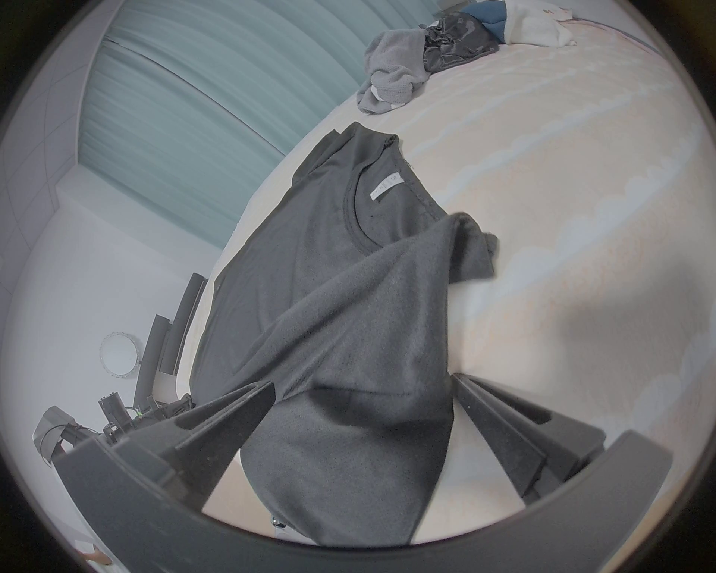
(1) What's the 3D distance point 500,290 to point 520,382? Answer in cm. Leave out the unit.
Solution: 4.0
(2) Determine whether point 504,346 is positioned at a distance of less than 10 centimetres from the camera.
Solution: yes
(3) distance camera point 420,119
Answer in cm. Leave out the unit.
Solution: 18.1
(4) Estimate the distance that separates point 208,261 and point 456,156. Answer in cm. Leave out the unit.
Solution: 284.9
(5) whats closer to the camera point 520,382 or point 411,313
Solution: point 520,382
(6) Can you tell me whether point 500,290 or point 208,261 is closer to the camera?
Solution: point 500,290
